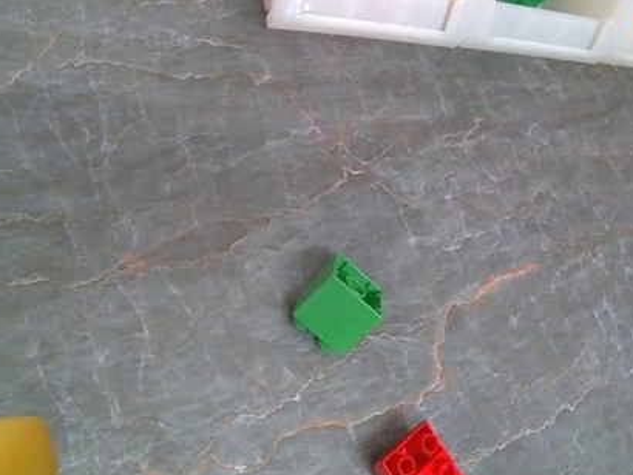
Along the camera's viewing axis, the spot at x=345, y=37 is 356 millimetres out.
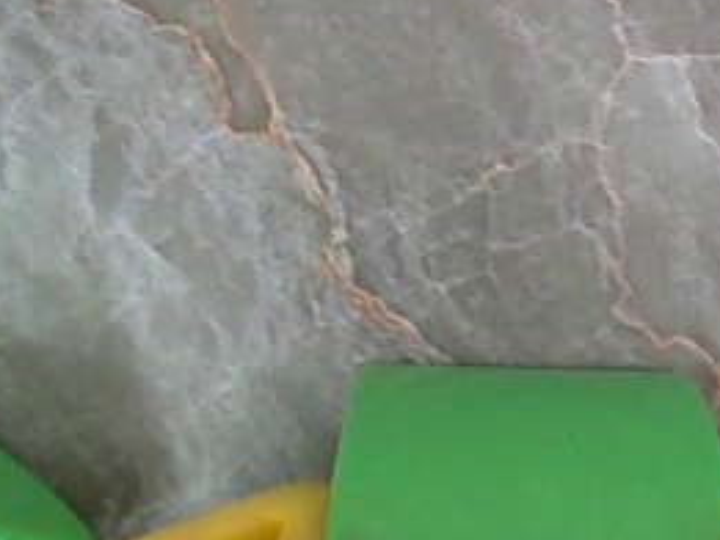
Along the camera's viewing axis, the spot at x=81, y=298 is 108 millimetres out.
